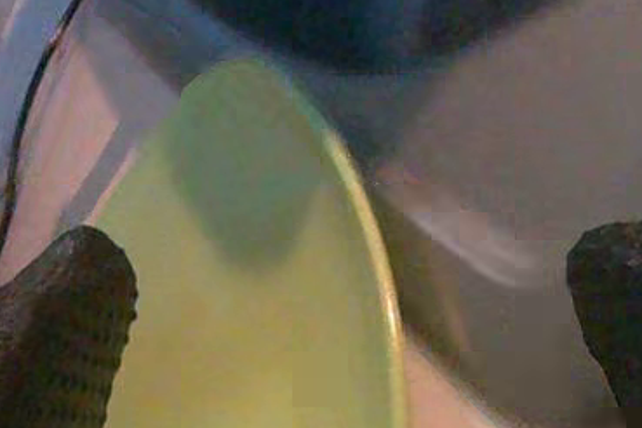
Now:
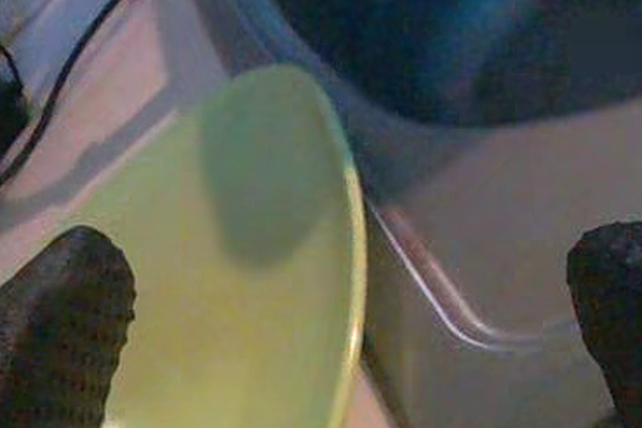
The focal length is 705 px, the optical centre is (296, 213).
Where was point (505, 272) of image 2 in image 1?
[522, 189]
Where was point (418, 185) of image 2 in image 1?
[402, 134]
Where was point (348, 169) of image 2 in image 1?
[330, 142]
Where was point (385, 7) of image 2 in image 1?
out of view
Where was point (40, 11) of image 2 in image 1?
out of view
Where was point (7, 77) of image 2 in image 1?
out of view
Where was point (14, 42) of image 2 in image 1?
out of view
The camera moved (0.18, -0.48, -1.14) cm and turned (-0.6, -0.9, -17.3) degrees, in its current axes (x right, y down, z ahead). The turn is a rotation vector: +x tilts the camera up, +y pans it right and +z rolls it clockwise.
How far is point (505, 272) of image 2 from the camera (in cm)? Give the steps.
Match in image 1: (522, 189)
Lens distortion: small
Corrected for the turn = (522, 189) rotated by (0.6, 0.9, 17.3) degrees = (532, 252)
Parallax in x = 532 - 505 = 27 px
Pixels from centre = 532 - 296 = 236 px
Depth = (focal length · move right - pixels from centre · move ahead) / parallax = (705 · 0.18 - 236 · (-1.14)) / 27 = (126.9 - (-269.04)) / 27 = 395.94 / 27 = 14.7 cm
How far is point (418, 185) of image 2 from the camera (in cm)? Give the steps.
Match in image 1: (402, 134)
Lens distortion: small
Corrected for the turn = (402, 134) rotated by (0.6, 0.9, 17.3) degrees = (433, 163)
Parallax in y = 163 - 185 = -22 px
Pixels from centre = 163 - 213 = -50 px
Depth = (focal length · move down - pixels from centre · move ahead) / parallax = (705 · (-0.48) - (-50) · (-1.14)) / (-22) = (-338.4 - 57) / (-22) = -395.4 / (-22) = 18.0 cm
